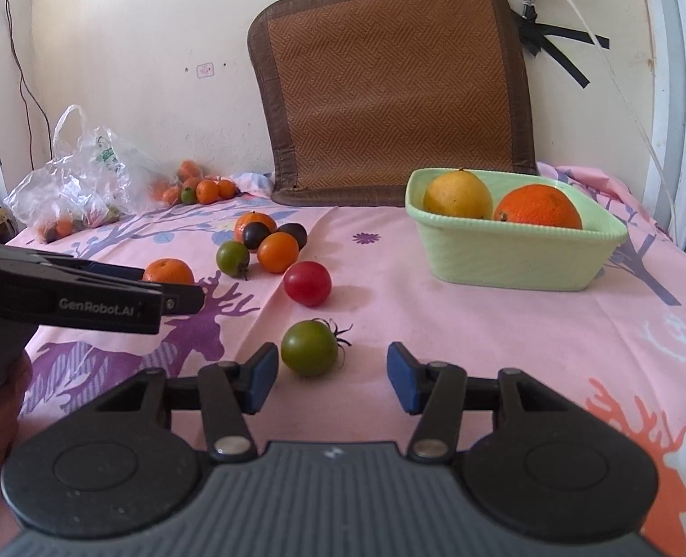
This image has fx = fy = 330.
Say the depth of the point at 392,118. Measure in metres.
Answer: 0.415
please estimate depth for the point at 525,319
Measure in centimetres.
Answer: 18.7
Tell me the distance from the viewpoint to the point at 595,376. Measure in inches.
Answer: 5.4
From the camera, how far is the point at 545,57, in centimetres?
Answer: 33.2
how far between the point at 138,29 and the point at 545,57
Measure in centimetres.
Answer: 68.3
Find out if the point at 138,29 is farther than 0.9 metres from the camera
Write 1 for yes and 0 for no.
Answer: 0
